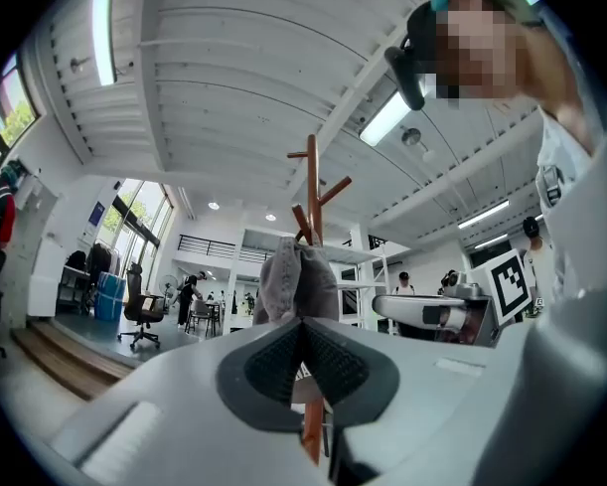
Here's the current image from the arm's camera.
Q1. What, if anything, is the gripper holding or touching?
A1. It appears to be touching or holding the grey fabric item.

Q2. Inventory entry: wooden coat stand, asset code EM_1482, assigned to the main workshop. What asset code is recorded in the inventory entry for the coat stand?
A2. EM_1482

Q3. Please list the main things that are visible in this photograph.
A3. Wooden coat stand, grey fabric item, office chair, blue barrel, people, ceiling lights, windows, black-and-white marker

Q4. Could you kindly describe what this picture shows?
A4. A wide-angle view from a gripper shows its dark jaws in front of a grey fabric item and a wooden coat stand, inside a bright, white-ceilinged workspace with people, furniture and large windows.

Q5. Tell me the distance from the viewpoint to the rack @ (314, 190). Answer in m. Tell me briefly.
A5. Roughly 0.35 meters.

Q6. What is the depth separation between pixel (384, 310) and pixel (415, 143), the farther of the two? Answer in m. Tell me briefly.
A6. About 0.91 meters.

